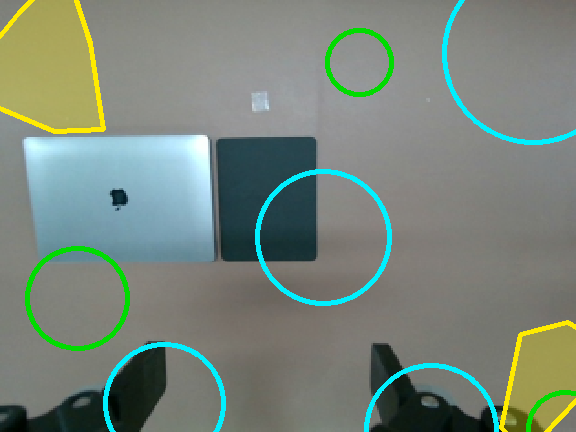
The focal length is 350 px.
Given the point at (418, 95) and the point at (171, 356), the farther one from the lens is the point at (171, 356).
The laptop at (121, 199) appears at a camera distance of 22.6 inches.
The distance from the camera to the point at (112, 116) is 22.0 inches.
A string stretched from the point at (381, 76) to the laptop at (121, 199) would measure 18.3 inches.
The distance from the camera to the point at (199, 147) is 22.0 inches.
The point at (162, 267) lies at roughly 23.7 inches from the camera.
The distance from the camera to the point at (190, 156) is 22.1 inches.
